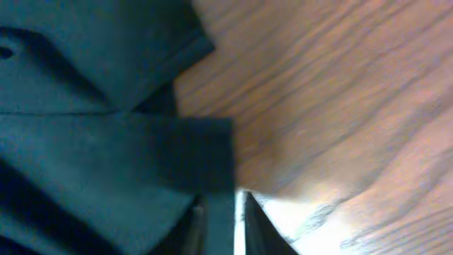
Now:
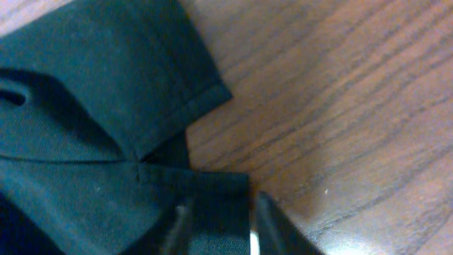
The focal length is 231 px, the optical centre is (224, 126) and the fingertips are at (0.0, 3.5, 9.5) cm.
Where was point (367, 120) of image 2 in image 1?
[335, 65]
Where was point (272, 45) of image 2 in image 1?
out of view
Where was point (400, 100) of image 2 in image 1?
[363, 46]
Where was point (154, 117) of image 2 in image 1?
[143, 70]
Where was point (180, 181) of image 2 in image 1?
[168, 128]
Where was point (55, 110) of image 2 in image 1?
[46, 63]
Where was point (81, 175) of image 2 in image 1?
[75, 126]
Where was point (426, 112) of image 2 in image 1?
[386, 57]
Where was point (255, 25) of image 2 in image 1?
out of view
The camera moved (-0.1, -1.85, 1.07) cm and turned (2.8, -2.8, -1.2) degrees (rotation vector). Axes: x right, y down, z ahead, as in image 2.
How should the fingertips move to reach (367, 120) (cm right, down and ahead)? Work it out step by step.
In image 1: (335, 65)
Lens distortion: small
With the camera's turn undone = (335, 65) rotated by (-2.8, 2.8, 1.2) degrees = (349, 78)
Shift in y = 78 - 120 = -42 px
Pixels from centre = 78 - 126 = -48 px
Depth = (focal length × move down - pixels from centre × move ahead) / shift = (231 × (-1.85) - (-48) × 1.07) / (-42) = (-427.35 - (-51.36)) / (-42) = -375.99 / (-42) = 9.0 cm
Right of the camera = (x - centre x) × depth / focal length = (367 - 224) × 9.0 / 231 = 5.6 cm
Down from the camera = (y - centre y) × depth / focal length = (120 - 126) × 9.0 / 231 = -0.2 cm
From the fingertips = (right, down, depth) - fingertips = (5.6, -0.2, 9.0) - (0.0, 3.5, 9.5) = (5.6, -3.7, -0.5) cm
Would closing now pinch that exact spot? no
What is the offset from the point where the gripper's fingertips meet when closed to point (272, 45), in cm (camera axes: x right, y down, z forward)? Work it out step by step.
In image 1: out of view, so can't triangulate
Depth by eye ≈ 9.3 cm
Right of the camera = (x - centre x) × depth / focal length = (272 - 224) × 9.3 / 231 = 1.9 cm
Down from the camera = (y - centre y) × depth / focal length = (45 - 126) × 9.3 / 231 = -3.3 cm
From the fingertips = (right, down, depth) - fingertips = (1.9, -3.3, 9.3) - (0.0, 3.5, 9.5) = (1.9, -6.8, -0.2) cm
Would closing now pinch that exact spot? no
